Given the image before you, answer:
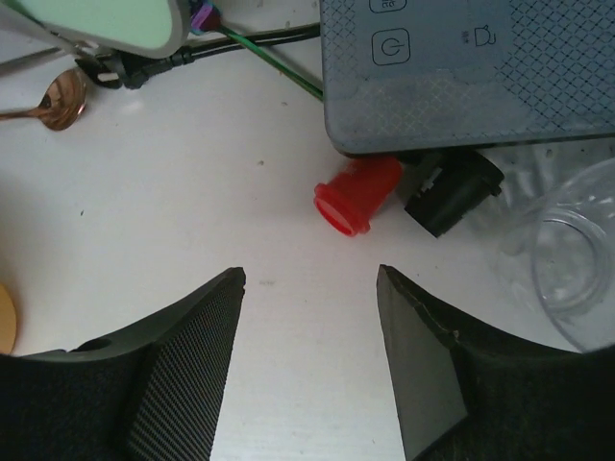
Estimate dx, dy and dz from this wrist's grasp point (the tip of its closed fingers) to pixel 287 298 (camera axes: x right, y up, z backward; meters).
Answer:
(-0.007, -0.020, -0.070)

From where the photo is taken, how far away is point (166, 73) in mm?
244

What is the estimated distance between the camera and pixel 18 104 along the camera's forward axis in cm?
26.3

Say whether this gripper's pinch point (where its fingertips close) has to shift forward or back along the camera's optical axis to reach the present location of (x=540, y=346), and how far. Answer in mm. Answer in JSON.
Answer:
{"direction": "back", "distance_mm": 74}

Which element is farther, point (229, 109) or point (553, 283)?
point (229, 109)

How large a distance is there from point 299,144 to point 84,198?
0.487 feet

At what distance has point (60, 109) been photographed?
0.786 feet

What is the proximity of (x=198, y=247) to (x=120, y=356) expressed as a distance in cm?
17.2

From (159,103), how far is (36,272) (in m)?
0.141

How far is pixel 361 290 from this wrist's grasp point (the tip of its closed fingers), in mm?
73

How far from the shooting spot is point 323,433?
0.210 m

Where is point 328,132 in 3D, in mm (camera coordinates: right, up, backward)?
(8, 46, -174)

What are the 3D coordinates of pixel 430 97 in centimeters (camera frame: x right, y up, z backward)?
(5.3, 6.0, -16.6)

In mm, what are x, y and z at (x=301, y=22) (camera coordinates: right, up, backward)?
(-6, 128, -229)

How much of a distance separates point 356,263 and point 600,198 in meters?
0.130

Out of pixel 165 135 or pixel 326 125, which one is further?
pixel 165 135

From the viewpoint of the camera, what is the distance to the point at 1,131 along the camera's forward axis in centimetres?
26.4

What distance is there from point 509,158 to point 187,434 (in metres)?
0.199

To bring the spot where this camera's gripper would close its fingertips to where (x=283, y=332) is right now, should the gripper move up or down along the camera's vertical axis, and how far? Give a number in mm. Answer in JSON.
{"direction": "down", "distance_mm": 40}

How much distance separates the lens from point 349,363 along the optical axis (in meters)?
0.210

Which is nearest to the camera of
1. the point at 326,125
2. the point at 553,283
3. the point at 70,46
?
the point at 326,125

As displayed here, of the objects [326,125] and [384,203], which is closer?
[326,125]

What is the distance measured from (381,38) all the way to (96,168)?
0.643 ft

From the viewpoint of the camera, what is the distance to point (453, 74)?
0.165m

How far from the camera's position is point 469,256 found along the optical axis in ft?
0.665

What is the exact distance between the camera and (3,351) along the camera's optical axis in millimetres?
235

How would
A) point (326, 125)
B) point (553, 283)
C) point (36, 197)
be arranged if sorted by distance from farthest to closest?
point (36, 197) > point (553, 283) > point (326, 125)
